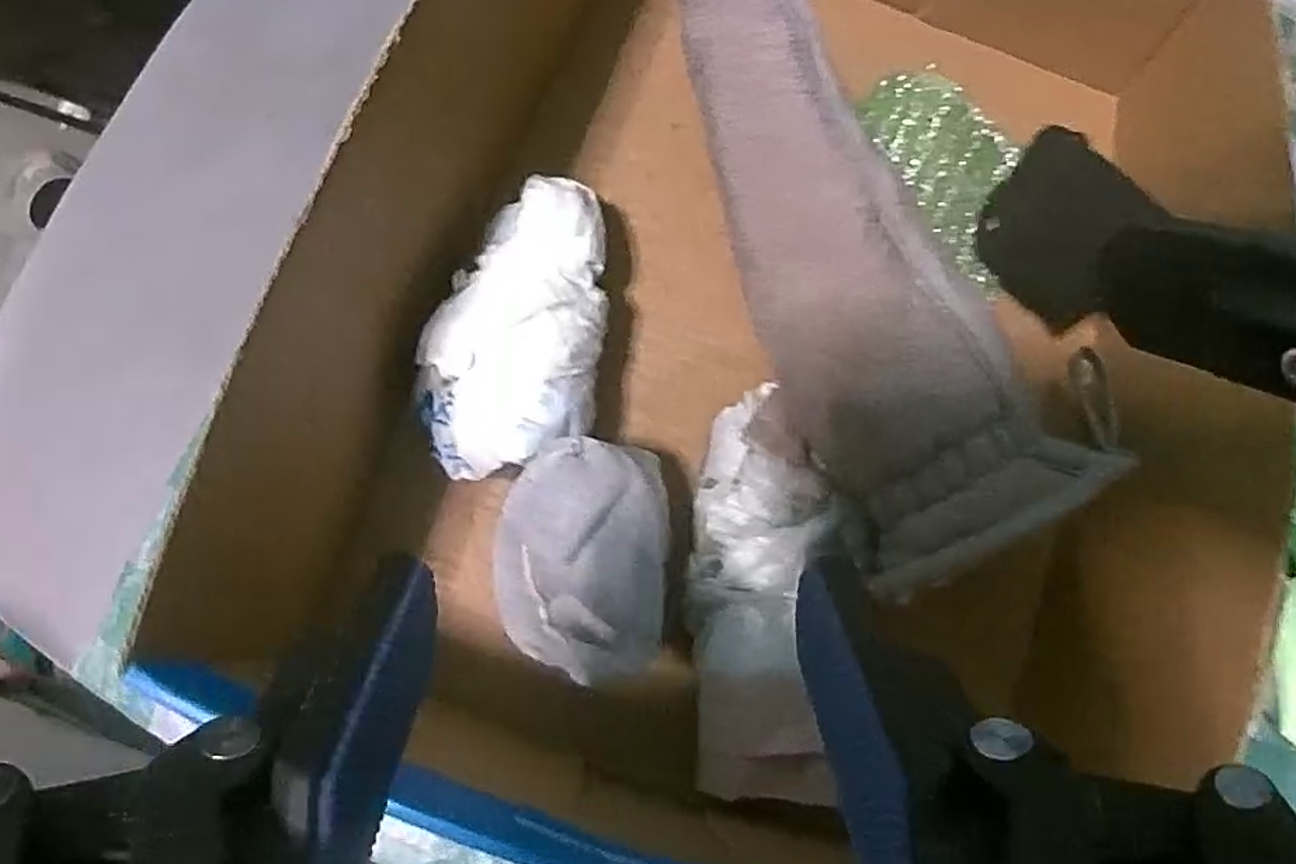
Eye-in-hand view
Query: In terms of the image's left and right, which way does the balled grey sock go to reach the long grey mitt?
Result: Right.
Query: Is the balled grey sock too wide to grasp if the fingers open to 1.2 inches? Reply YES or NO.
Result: YES.
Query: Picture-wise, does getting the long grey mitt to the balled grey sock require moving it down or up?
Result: Down.
